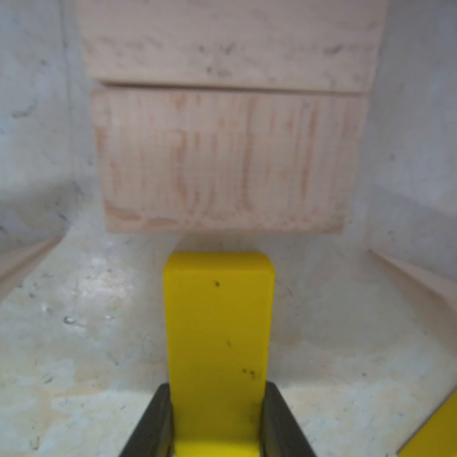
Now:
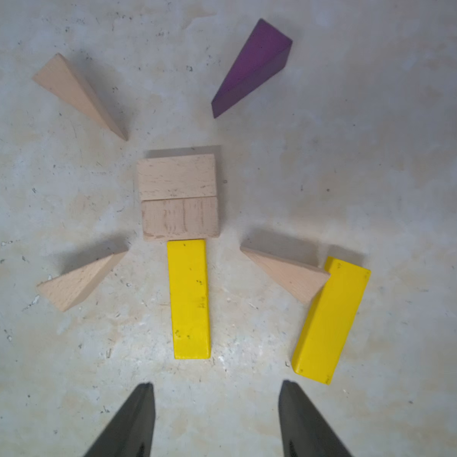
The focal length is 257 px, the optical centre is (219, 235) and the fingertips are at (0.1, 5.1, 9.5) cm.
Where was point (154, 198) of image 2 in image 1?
[141, 76]
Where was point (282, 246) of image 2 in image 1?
out of view
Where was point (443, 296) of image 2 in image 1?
out of view
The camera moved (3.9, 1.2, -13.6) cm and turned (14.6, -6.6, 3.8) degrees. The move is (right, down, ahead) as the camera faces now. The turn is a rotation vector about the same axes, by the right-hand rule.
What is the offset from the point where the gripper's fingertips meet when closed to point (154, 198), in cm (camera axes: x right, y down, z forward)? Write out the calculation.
In image 1: (141, 76)
Lens distortion: small
Corrected for the turn = (141, 76) rotated by (-14.6, 6.6, -3.8) degrees = (172, 162)
Disparity in y = 162 - 198 = -36 px
Pixels from centre = 162 - 235 = -73 px
Depth = (focal length × move down - pixels from centre × move ahead) / disparity = (257 × 1.2 - (-73) × (-13.6)) / (-36) = (308.4 - 992.8) / (-36) = -684.4 / (-36) = 19.0 cm
Right of the camera = (x - centre x) × depth / focal length = (154 - 219) × 19.0 / 257 = -4.8 cm
Down from the camera = (y - centre y) × depth / focal length = (198 - 235) × 19.0 / 257 = -2.7 cm
Offset = (right, down, depth) - fingertips = (-4.8, -2.7, 19.0) - (0.1, 5.1, 9.5) = (-4.9, -7.8, 9.5) cm
Would closing now pinch that exact spot? no
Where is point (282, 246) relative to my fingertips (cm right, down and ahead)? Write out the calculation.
In image 1: out of view, so can't triangulate
Depth by eye ≈ 20.7 cm
Right of the camera = (x - centre x) × depth / focal length = (282 - 219) × 20.7 / 257 = 5.1 cm
Down from the camera = (y - centre y) × depth / focal length = (246 - 235) × 20.7 / 257 = 0.9 cm
Offset = (right, down, depth) - fingertips = (5.1, 0.9, 20.7) - (0.1, 5.1, 9.5) = (5.0, -4.2, 11.2) cm
Would closing now pinch that exact spot? no
